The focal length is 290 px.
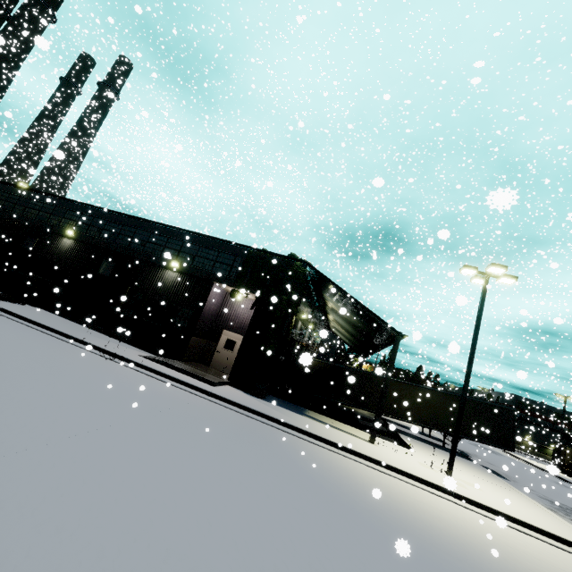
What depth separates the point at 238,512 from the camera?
5035 mm

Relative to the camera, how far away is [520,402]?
205 feet

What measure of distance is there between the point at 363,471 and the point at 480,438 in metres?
15.0

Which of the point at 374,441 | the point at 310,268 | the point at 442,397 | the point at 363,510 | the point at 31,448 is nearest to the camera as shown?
the point at 31,448

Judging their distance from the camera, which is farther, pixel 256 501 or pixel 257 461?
pixel 257 461

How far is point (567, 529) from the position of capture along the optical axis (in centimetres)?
1073

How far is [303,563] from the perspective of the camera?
4.34 metres

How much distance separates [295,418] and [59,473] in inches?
393

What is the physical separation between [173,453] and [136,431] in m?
1.20

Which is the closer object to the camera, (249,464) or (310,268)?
(249,464)

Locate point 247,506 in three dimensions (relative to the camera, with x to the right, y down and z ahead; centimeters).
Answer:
(-72, 409, 531)

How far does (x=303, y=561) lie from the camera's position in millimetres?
4387

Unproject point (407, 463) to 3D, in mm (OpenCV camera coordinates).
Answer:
(5179, 7531, 12141)

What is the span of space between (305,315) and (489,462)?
68.8 ft

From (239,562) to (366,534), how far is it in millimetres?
3242

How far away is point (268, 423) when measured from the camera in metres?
11.4

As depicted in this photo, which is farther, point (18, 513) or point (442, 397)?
point (442, 397)

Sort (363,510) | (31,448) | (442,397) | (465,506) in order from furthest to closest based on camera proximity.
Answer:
(442,397) → (465,506) → (363,510) → (31,448)

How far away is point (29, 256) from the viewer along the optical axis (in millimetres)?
20641

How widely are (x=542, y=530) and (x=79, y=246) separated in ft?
90.7

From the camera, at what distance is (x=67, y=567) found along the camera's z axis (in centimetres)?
303

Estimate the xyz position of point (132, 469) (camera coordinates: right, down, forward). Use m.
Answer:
(-2.78, 3.33, 5.19)

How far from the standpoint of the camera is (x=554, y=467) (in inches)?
126
